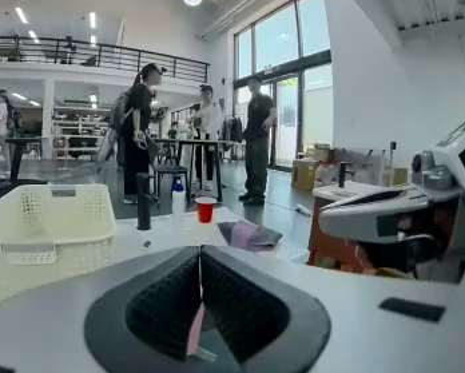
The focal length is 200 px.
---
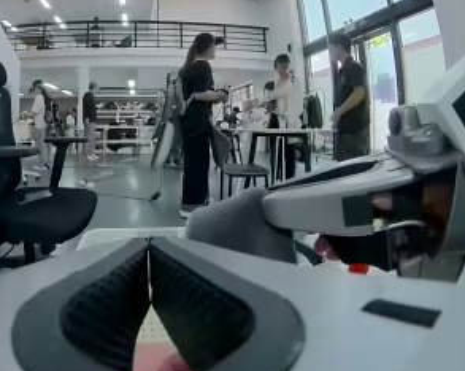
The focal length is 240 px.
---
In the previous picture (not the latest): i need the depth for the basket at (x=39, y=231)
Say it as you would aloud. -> forty-two centimetres
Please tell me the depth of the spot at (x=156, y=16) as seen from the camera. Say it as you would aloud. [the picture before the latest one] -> four hundred seventy-six centimetres
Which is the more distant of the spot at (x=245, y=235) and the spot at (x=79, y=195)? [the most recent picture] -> the spot at (x=79, y=195)
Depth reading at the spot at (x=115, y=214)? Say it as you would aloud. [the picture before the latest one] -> one hundred seventy-six centimetres
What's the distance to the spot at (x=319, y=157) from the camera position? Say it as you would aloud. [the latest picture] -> five hundred forty-nine centimetres
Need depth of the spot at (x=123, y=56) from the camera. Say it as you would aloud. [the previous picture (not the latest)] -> four hundred seventy-four centimetres
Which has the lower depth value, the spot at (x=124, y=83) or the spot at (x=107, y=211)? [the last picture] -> the spot at (x=107, y=211)
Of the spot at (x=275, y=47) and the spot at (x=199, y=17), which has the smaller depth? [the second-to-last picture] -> the spot at (x=275, y=47)
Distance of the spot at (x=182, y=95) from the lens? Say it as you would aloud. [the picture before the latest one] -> six hundred twelve centimetres
